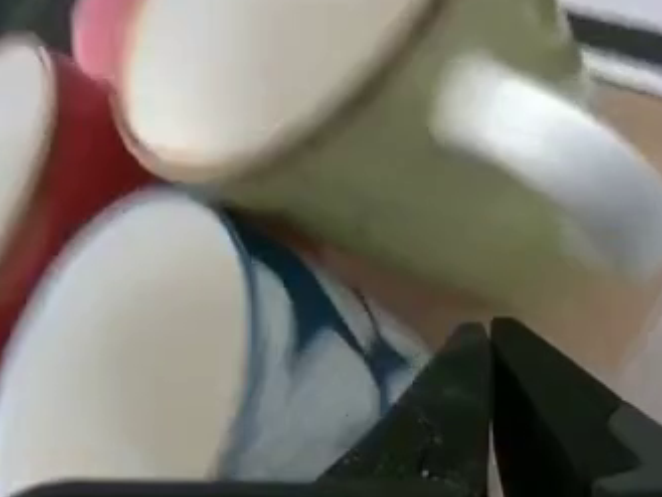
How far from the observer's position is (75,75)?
0.597 feet

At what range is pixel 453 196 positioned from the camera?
0.12 m

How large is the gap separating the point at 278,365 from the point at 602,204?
0.201ft

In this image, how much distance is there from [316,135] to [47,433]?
86 mm

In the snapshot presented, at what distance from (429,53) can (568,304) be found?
106mm

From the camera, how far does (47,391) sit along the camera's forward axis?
14.5 centimetres

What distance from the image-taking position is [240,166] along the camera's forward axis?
10.7 cm

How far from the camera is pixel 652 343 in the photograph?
0.993 feet

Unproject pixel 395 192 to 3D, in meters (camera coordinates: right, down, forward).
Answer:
(0.012, -0.010, 0.116)

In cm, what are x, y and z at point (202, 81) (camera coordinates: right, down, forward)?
(-2.2, -3.0, 11.9)

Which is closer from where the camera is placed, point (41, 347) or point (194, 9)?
point (194, 9)

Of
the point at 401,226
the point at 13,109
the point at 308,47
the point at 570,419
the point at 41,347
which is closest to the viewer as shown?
the point at 570,419

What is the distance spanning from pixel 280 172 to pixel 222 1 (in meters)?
0.04

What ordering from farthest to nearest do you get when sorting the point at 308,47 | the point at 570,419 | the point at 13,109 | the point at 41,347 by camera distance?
the point at 13,109, the point at 41,347, the point at 308,47, the point at 570,419

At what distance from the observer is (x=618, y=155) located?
0.309 ft

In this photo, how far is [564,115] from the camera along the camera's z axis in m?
0.10

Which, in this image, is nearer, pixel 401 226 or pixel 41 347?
pixel 401 226

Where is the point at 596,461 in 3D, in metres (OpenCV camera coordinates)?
(0.025, 0.020, 0.058)

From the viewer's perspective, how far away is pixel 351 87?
9.7cm

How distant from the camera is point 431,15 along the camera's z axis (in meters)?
0.10

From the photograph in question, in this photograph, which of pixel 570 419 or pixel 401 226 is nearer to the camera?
pixel 570 419

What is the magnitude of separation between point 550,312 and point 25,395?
0.13 meters
